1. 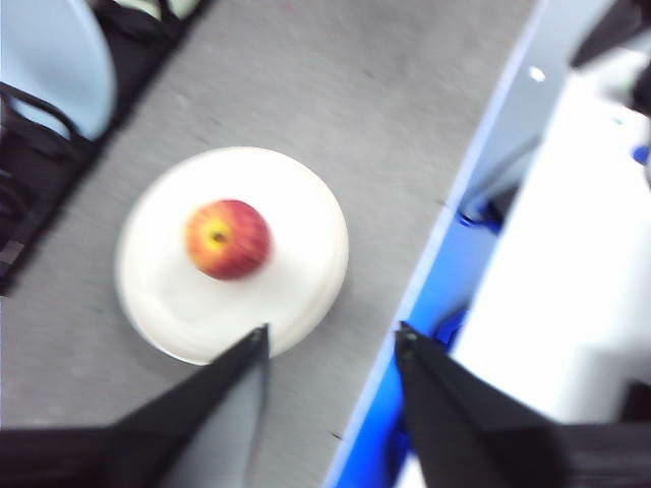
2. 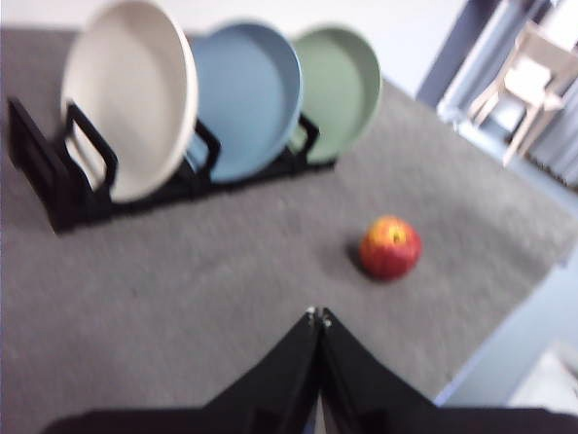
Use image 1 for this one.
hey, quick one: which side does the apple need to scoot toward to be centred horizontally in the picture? right
